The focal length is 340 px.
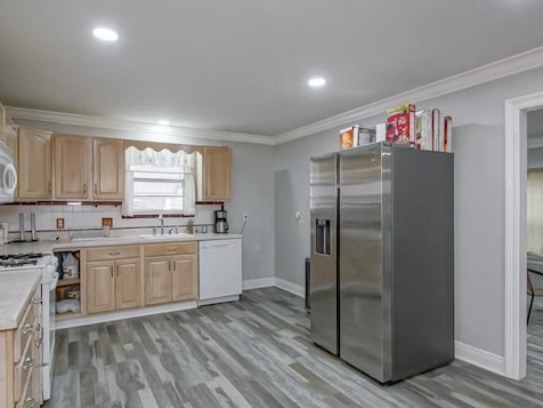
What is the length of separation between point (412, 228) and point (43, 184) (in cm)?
394

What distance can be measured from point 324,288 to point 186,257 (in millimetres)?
2099

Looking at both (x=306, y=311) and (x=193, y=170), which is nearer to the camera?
(x=306, y=311)

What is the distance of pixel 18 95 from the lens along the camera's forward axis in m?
3.60

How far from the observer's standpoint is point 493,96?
2785 mm

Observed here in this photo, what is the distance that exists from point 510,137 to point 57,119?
4828mm

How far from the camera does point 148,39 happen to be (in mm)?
2373

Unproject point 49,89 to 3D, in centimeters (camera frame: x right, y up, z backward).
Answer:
(-216, 111, -342)

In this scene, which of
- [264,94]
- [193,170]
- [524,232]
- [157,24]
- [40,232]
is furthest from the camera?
[193,170]

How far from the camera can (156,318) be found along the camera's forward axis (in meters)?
4.26

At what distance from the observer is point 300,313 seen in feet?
14.2

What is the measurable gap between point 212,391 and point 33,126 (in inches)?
148

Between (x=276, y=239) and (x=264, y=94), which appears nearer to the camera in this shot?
(x=264, y=94)

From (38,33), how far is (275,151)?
3909 mm

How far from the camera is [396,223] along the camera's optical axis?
2631mm

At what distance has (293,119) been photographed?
458 cm

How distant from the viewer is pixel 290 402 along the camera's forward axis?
2416mm

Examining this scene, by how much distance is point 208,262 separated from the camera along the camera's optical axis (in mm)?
4690

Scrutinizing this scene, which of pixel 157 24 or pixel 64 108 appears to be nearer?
pixel 157 24

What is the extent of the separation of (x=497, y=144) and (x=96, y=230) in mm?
4576

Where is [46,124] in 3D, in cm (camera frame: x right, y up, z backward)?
(-276, 98, -430)

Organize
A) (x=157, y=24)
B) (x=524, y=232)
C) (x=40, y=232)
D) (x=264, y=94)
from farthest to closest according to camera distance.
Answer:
1. (x=40, y=232)
2. (x=264, y=94)
3. (x=524, y=232)
4. (x=157, y=24)

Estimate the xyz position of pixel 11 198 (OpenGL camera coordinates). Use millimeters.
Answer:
(-2201, 48, -2981)
